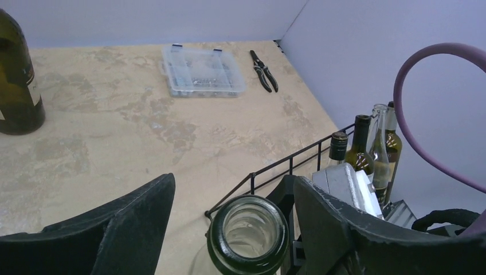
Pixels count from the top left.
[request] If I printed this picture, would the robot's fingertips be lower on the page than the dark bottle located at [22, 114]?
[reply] yes
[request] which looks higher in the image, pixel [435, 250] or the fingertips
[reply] the fingertips
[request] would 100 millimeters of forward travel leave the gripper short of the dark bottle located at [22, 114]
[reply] yes
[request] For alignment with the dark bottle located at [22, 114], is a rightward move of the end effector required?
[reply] no
